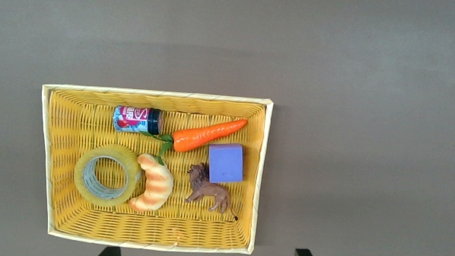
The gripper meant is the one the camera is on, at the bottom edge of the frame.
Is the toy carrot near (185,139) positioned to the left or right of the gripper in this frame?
Looks like left.
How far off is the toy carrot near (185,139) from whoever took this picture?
Depth: 21.3in.
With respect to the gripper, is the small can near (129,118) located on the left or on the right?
I'd say left.
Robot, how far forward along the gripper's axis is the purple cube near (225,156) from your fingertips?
14.3in.
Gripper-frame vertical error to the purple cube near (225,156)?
That's 0.1in up, gripper frame.
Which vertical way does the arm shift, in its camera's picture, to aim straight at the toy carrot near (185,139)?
Head up to aim at the toy carrot near (185,139).
